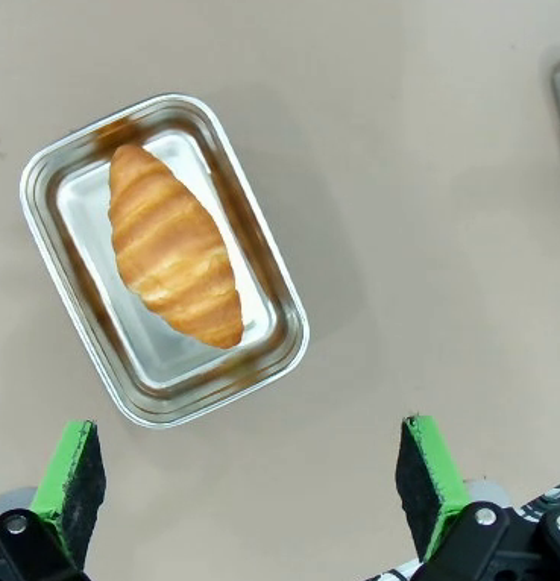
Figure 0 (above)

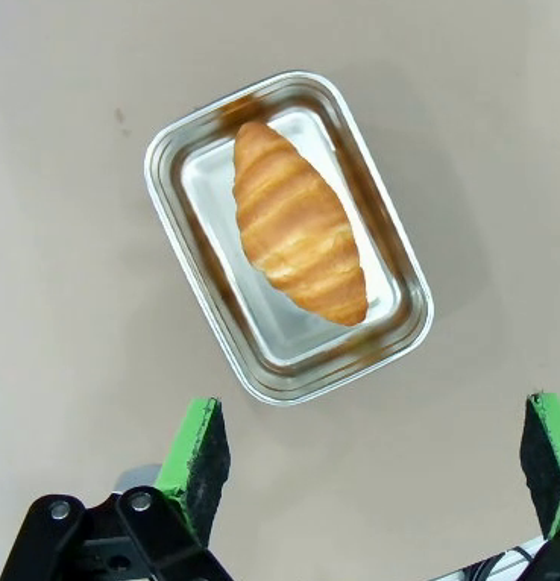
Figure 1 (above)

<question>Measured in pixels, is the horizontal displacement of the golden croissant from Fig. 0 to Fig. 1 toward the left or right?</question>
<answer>Right</answer>
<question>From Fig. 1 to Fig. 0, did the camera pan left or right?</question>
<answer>Right</answer>
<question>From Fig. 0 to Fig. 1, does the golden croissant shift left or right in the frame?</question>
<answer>Right</answer>
